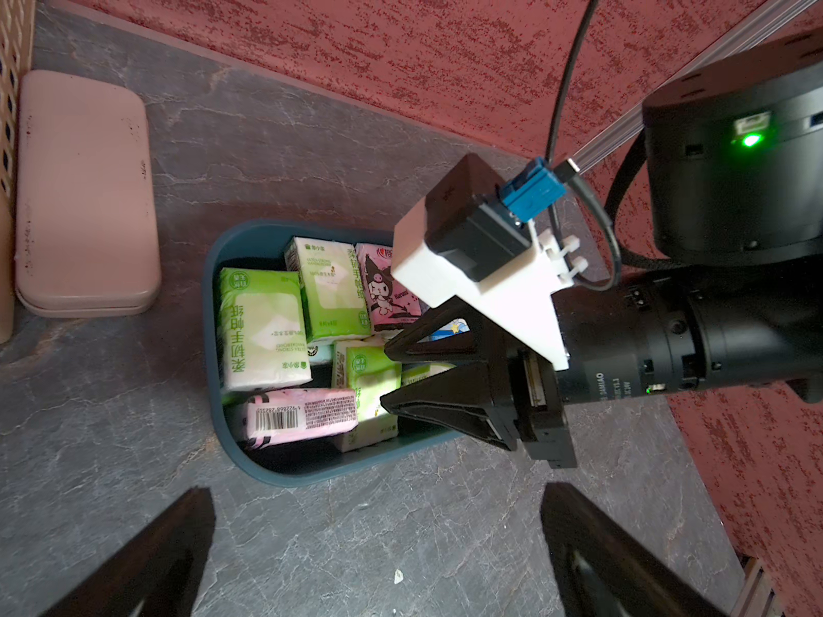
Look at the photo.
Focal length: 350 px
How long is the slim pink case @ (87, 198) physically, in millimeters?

That's around 164 millimeters.

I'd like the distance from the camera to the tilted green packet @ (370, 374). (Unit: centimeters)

Close to 25.3 centimeters.

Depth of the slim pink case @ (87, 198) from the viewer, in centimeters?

It's 22.1 centimeters away.

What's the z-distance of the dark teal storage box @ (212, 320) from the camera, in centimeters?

About 20.0 centimeters.

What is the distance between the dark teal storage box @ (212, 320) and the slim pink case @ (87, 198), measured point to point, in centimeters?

Close to 11.7 centimeters.

